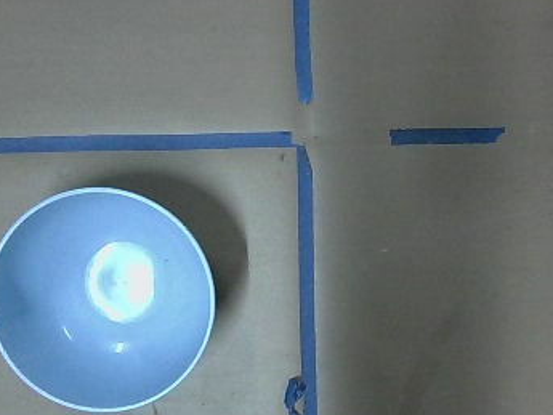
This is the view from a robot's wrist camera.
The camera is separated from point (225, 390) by 50.8 cm.
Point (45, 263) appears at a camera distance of 49.1 cm.
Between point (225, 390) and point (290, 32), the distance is 24.2 cm.
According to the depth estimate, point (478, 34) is 46.6 cm from the camera.
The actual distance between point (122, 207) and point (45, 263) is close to 6.4 cm.
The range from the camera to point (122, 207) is 47.9 cm.
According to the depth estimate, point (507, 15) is 46.4 cm from the camera.
